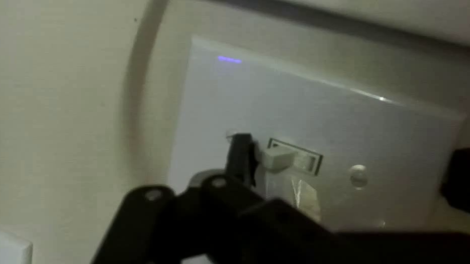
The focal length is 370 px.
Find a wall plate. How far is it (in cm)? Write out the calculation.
Position in the image: (385, 132)
Edge pixels: (180, 113), (442, 175)
Apparent size = sqrt((442 - 180)^2 + (175 - 113)^2) = 269 px
Real size ≈ 12.0 cm
Distance = focal length * real size / apparent size = 370 * 12.0 / 269 = 16.5 cm
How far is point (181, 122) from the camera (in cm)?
17.9
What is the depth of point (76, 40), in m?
0.191
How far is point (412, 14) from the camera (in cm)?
13.2
